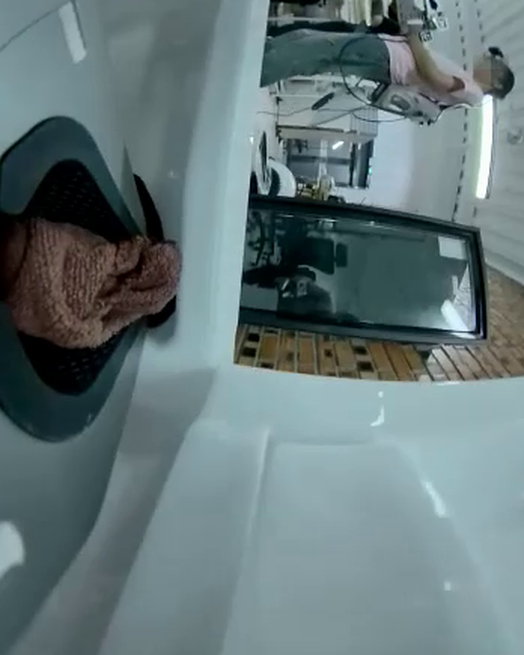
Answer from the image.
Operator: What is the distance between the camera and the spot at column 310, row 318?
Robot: 576 millimeters
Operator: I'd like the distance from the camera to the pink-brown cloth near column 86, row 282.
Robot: 61 millimeters
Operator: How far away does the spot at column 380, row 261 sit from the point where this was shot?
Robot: 580 millimeters
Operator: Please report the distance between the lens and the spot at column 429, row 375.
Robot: 627 millimeters
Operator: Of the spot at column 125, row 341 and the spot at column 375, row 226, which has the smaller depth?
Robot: the spot at column 125, row 341
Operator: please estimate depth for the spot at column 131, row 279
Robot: 76 millimeters
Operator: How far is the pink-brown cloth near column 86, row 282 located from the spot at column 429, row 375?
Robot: 829 millimeters
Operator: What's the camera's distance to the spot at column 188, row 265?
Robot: 86 millimeters
